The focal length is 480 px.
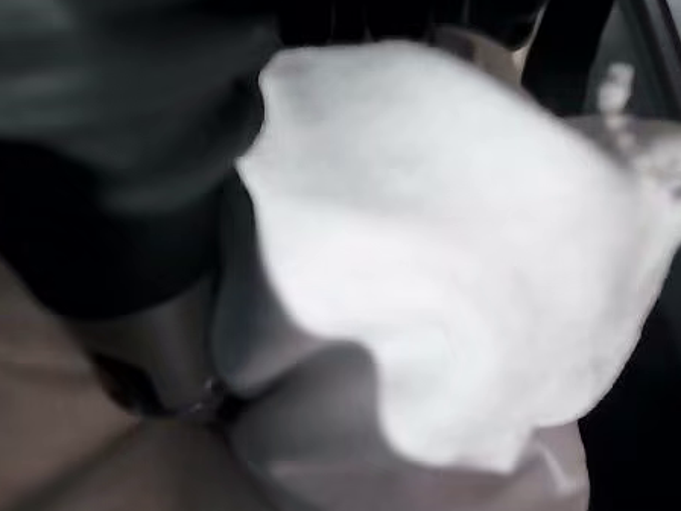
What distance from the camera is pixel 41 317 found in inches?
2.95

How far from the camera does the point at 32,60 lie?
5.0 cm

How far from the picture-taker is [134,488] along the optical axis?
0.088 meters

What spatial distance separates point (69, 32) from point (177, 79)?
0.49 inches

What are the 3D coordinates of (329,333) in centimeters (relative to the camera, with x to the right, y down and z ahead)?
(-0.2, 1.1, 6.8)

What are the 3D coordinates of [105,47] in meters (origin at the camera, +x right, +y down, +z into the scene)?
(-0.025, -0.022, 0.052)

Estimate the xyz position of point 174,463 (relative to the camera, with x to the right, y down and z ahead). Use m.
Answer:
(-0.033, 0.041, 0.094)

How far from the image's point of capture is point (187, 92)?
0.060 m

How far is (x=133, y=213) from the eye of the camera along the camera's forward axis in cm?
6.4

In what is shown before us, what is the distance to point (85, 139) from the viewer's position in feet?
0.187

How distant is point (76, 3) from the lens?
0.047 m

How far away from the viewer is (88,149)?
0.191 feet

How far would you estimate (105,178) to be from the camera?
6.1cm

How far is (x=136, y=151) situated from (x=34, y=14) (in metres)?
0.018
